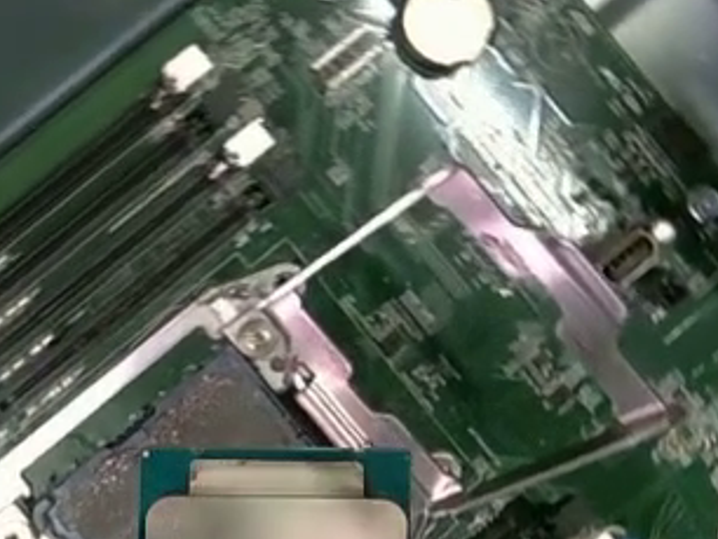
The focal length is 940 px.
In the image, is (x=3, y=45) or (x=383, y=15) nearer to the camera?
(x=3, y=45)

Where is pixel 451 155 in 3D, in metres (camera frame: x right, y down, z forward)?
(0.021, -0.026, 0.219)

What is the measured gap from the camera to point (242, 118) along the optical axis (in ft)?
0.665

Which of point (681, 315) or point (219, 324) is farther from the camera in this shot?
point (681, 315)

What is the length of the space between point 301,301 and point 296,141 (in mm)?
36

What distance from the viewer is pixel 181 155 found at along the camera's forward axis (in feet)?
0.665

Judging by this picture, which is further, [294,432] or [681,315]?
[681,315]

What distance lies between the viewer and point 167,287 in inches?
8.10

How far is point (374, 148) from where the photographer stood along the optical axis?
21.6 cm

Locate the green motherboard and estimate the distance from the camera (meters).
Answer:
(529, 345), 0.223 meters

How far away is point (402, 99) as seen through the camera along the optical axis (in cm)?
21.7

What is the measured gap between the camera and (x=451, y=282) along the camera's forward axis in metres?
0.220

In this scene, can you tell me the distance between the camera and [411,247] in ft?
0.715

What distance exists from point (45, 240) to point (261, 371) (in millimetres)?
56

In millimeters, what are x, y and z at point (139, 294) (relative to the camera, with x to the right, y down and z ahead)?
(-49, 6, 204)

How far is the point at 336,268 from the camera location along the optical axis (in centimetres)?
21.5

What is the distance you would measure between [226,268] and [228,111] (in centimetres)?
3.7
